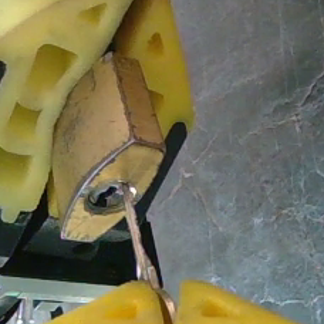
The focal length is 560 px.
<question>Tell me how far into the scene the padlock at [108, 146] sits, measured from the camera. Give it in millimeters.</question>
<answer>101</answer>
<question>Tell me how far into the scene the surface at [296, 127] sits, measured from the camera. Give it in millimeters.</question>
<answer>174</answer>
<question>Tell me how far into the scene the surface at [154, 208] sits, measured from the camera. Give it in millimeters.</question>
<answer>280</answer>
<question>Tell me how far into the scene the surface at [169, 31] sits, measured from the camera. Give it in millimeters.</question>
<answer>122</answer>
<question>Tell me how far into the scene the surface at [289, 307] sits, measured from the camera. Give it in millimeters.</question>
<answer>173</answer>
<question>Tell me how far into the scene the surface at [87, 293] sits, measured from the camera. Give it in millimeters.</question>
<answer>159</answer>
